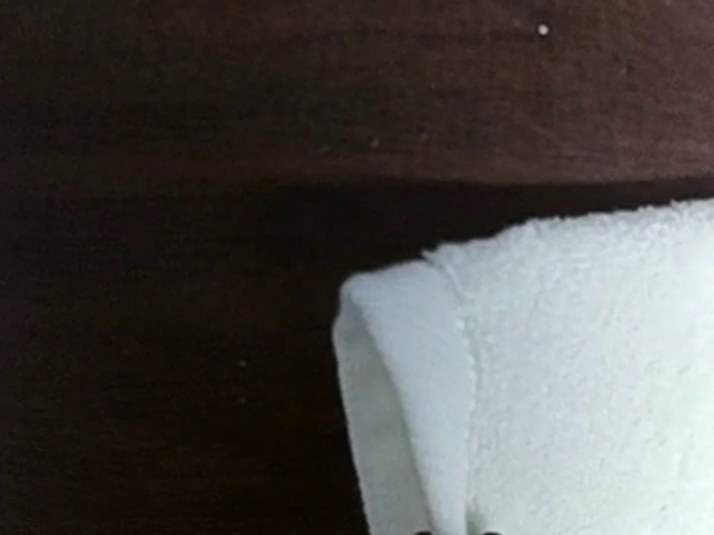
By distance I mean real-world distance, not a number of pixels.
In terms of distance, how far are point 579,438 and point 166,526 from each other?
0.07 metres

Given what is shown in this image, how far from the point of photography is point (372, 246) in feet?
0.34

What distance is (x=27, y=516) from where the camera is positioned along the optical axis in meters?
0.10

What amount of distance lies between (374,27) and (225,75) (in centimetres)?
2.5

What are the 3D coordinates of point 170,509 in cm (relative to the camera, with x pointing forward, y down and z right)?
(10.4, 4.2, -3.3)

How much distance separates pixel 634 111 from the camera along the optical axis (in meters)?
0.11

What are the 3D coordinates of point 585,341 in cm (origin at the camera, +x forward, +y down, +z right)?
(10.6, 1.3, 3.9)

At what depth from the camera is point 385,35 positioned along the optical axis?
10.0 centimetres

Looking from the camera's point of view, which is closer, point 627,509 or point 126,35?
point 126,35

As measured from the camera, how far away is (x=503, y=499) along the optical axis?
0.10 metres

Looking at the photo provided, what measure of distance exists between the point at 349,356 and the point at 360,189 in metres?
0.03

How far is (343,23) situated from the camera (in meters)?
0.10

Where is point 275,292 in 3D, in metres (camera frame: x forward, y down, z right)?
(0.103, 0.004, -0.013)

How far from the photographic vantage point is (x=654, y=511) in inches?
4.55

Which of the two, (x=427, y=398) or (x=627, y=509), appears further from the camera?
(x=627, y=509)

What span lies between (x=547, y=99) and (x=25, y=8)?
0.09 m

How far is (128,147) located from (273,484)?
6.1cm

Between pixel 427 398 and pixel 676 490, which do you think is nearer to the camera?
pixel 427 398

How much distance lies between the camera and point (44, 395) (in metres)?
0.10

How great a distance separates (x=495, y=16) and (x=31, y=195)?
0.08 m

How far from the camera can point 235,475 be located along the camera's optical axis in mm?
105
